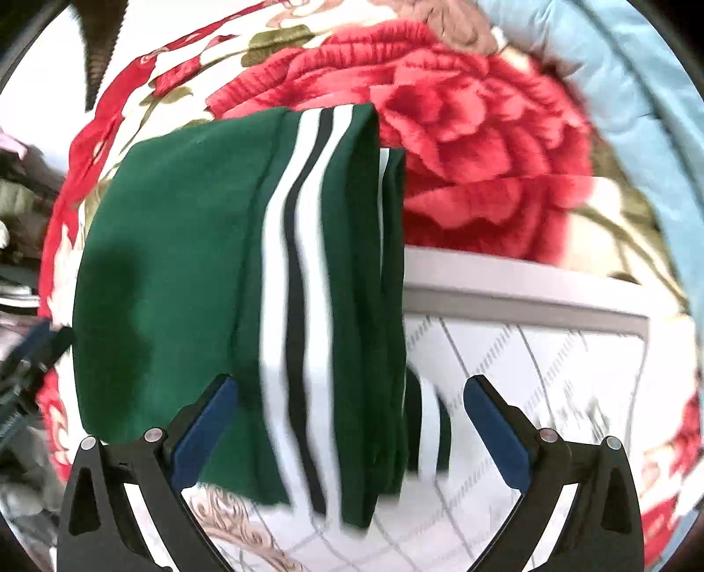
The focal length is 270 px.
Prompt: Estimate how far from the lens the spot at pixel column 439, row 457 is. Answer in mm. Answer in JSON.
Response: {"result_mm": 82}

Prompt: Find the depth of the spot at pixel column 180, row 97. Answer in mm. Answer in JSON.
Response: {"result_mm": 150}

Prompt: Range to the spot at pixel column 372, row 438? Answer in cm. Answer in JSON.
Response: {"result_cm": 7.9}

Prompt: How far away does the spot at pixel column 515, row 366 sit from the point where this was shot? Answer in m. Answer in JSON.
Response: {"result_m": 0.081}

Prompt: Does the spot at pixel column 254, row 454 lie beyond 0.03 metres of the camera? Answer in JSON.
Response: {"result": true}

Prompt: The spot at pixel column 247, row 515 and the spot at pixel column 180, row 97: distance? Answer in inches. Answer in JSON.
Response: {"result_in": 11.9}

